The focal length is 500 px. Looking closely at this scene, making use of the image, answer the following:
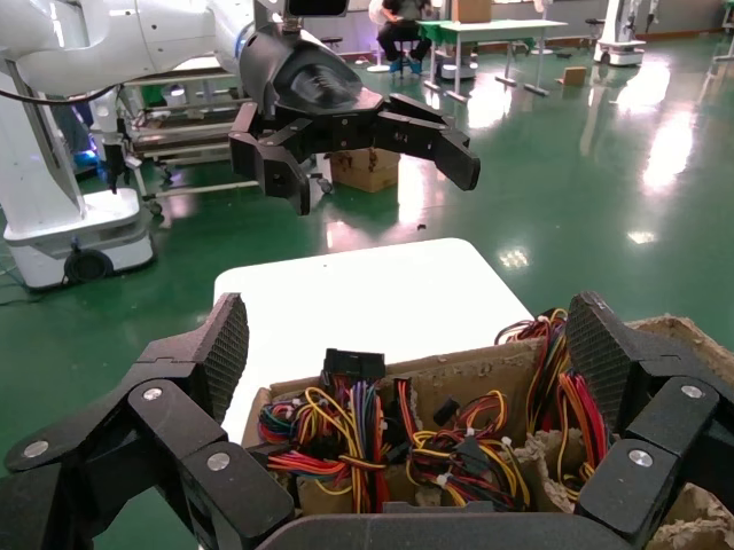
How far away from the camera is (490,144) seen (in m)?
3.760

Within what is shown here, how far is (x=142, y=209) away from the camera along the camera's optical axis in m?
2.235

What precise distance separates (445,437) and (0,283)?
8.064ft

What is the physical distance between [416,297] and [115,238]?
1.616 metres

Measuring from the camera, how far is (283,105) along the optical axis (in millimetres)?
362

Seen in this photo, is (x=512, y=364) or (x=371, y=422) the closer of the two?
(x=371, y=422)

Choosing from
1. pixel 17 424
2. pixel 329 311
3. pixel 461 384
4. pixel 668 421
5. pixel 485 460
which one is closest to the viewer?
pixel 668 421

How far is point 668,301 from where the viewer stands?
2.040 metres

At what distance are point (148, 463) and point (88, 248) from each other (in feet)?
7.306

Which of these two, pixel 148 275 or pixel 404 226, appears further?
pixel 404 226

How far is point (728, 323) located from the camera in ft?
6.268

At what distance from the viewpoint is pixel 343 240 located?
252.0cm

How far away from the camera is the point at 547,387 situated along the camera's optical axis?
41.9 centimetres

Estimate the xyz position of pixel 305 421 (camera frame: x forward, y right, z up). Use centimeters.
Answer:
(36.3, -4.5, -10.6)

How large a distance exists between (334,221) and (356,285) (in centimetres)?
169.1

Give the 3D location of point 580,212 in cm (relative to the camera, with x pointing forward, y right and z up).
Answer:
(275.2, 118.4, 34.6)

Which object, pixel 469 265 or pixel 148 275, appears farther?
pixel 148 275

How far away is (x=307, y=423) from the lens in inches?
14.18

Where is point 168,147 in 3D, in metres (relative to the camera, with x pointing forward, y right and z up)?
(2.703, -1.070, 0.688)

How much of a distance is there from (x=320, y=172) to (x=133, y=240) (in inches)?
49.40

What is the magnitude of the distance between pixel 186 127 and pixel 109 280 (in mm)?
1023

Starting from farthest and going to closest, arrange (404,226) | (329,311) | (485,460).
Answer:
1. (404,226)
2. (329,311)
3. (485,460)

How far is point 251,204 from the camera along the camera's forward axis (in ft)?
9.368
